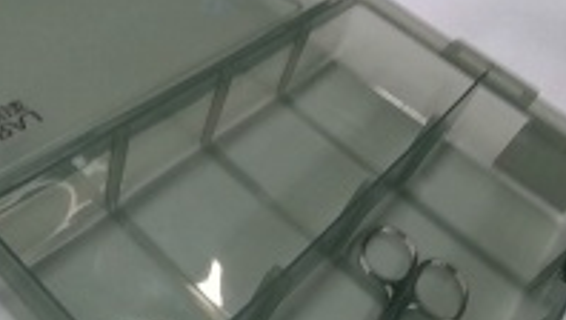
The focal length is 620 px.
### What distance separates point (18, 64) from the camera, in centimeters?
It's about 24.0 cm away.

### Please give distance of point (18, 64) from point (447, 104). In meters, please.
They're about 0.186 m apart.

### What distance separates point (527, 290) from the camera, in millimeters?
Approximately 248 mm.

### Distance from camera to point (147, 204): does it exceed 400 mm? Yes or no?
no

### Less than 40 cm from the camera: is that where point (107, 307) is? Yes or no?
yes

